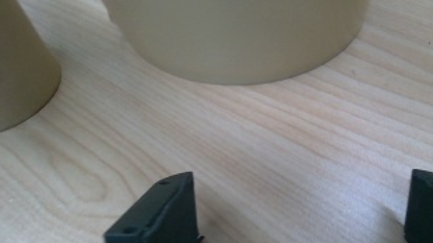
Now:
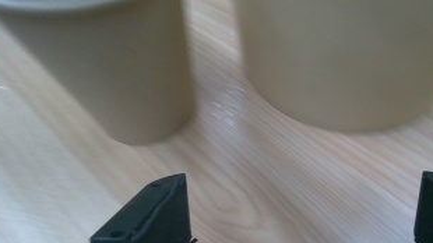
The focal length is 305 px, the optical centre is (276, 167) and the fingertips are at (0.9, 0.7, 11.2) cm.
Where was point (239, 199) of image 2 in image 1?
[109, 182]
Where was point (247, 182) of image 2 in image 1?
[121, 160]
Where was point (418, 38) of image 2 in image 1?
out of view
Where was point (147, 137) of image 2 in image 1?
out of view
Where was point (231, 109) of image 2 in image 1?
[102, 77]
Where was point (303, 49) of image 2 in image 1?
out of view
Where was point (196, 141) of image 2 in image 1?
[57, 122]
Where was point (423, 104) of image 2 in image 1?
[340, 40]
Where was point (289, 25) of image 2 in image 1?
out of view
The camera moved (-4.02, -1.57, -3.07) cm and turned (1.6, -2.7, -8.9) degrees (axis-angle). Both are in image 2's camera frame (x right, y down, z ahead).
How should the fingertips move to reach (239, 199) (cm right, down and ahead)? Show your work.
In image 1: (109, 182)
Lens distortion: small
Corrected for the turn = (109, 182) rotated by (-1.6, 2.7, 8.9) degrees = (126, 166)
Disparity in x = 126 - 239 = -113 px
Pixels from centre = 126 - 276 = -150 px
Depth = (focal length * move right - pixels from centre * move ahead) / disparity = (305 * (-4.02) - (-150) * (-3.07)) / (-113) = (-1226.1 - 460.5) / (-113) = -1686.6 / (-113) = 14.9 cm
Right of the camera = (x - centre x) * depth / focal length = (239 - 276) * 14.9 / 305 = -1.8 cm
Down from the camera = (y - centre y) * depth / focal length = (199 - 167) * 14.9 / 305 = 1.6 cm
Offset = (right, down, depth) - fingertips = (-1.8, 1.6, 14.9) - (0.9, 0.7, 11.2) = (-2.7, 0.9, 3.7) cm
Would the fingertips close on that exact spot? no
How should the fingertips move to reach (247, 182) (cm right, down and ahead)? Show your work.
In image 1: (121, 160)
Lens distortion: small
Corrected for the turn = (121, 160) rotated by (-1.6, 2.7, 8.9) degrees = (141, 146)
Disparity in x = 141 - 247 = -106 px
Pixels from centre = 141 - 276 = -135 px
Depth = (focal length * move right - pixels from centre * move ahead) / disparity = (305 * (-4.02) - (-135) * (-3.07)) / (-106) = (-1226.1 - 414.45) / (-106) = -1640.55 / (-106) = 15.5 cm
Right of the camera = (x - centre x) * depth / focal length = (247 - 276) * 15.5 / 305 = -1.5 cm
Down from the camera = (y - centre y) * depth / focal length = (182 - 167) * 15.5 / 305 = 0.8 cm
Offset = (right, down, depth) - fingertips = (-1.5, 0.8, 15.5) - (0.9, 0.7, 11.2) = (-2.4, 0.1, 4.3) cm
Would the fingertips close on that exact spot? no
